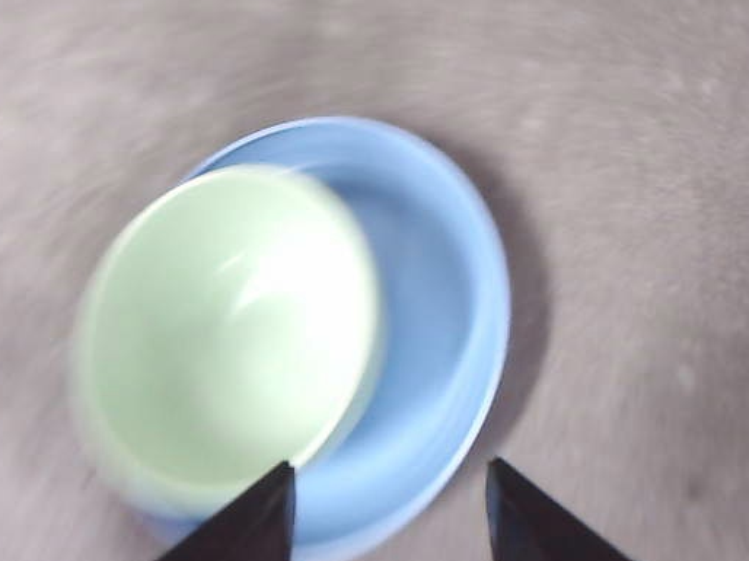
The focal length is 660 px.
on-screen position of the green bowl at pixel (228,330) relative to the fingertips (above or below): above
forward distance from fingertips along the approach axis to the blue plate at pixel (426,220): 18.6 centimeters
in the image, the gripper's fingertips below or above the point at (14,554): above
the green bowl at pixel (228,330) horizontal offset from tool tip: 7.7 centimeters to the left
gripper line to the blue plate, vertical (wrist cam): 0.9 centimeters up
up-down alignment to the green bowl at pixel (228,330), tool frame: 4.4 centimeters down
